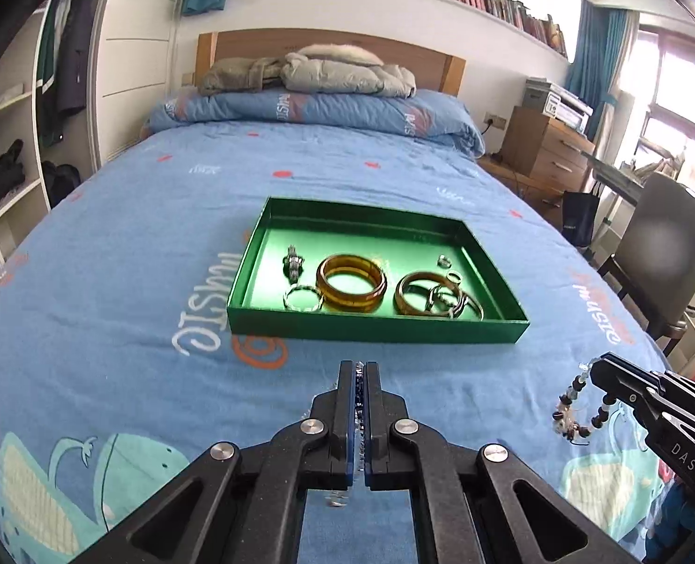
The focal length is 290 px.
Query: How far is it from the folded duvet near x=315, y=108 over to the surface at x=308, y=103?
Result: 37 mm.
Query: Checking: how far is the folded duvet near x=315, y=108 from my camera right now?
Result: 1037 mm.
Query: What depth would a depth sensor at the camera report for the green tray near x=376, y=327?
Result: 247 mm.
Query: What's the depth of the surface at x=523, y=83 in this frame?
Result: 1337 mm.
Query: In this picture, how far from the camera is the surface at x=497, y=114?
Result: 1512 mm.
Query: What's the distance from my viewpoint to the surface at x=414, y=69?
Result: 1306 mm.
Query: depth from camera for the surface at x=308, y=103
Result: 1027 mm.
